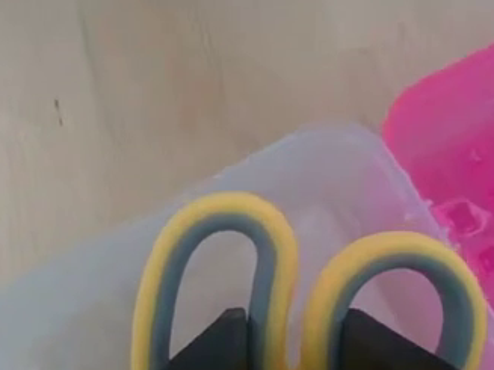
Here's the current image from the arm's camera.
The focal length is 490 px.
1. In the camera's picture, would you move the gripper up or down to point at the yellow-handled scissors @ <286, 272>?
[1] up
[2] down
1
